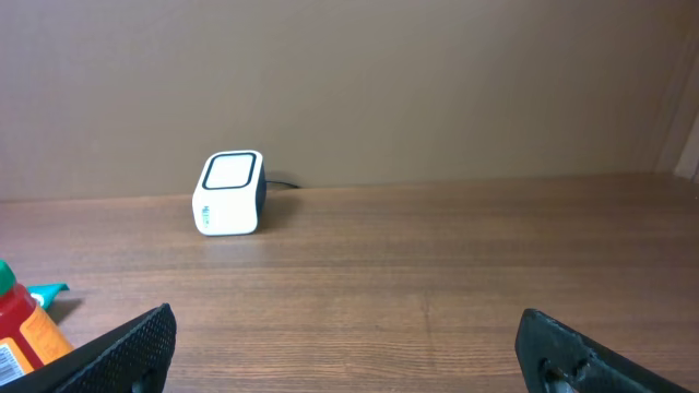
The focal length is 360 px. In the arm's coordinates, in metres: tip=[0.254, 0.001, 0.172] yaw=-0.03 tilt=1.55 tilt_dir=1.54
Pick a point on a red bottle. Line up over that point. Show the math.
Red bottle: pixel (35, 344)
Spot straight below the gripper: below the image
Offset right in the image ≈ -0.180 m
Offset up in the image ≈ 0.071 m
Image right, in the arm's axes = (cos(yaw), sin(yaw)) = (cos(-0.03), sin(-0.03)) = (1.000, -0.030)
Image up, in the arm's axes = (-sin(yaw), cos(yaw)) = (0.030, 1.000)
Move = offset right × image right + offset up × image up = -0.180 × (1.000, -0.030) + 0.071 × (0.030, 1.000) = (-0.178, 0.076) m
Target = tip + move = (0.254, 0.001) + (-0.178, 0.076) = (0.076, 0.077) m
Length of the move = √((-0.178)² + 0.076²) = 0.194 m
Lined up before moving (within 0.02 m)? 0.194 ≥ 0.02, so no
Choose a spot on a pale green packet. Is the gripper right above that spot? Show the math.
Pale green packet: pixel (51, 288)
Spot straight below the gripper: below the image
Offset right in the image ≈ -0.330 m
Offset up in the image ≈ 0.226 m
Image right, in the arm's axes = (cos(yaw), sin(yaw)) = (cos(-0.03), sin(-0.03)) = (1.000, -0.030)
Image up, in the arm's axes = (-sin(yaw), cos(yaw)) = (0.030, 1.000)
Move = offset right × image right + offset up × image up = -0.330 × (1.000, -0.030) + 0.226 × (0.030, 1.000) = (-0.323, 0.236) m
Target = tip + move = (0.254, 0.001) + (-0.323, 0.236) = (-0.069, 0.237) m
Length of the move = √((-0.323)² + 0.236²) = 0.400 m
Lined up (within 0.02 m)? 0.400 ≥ 0.02, so no
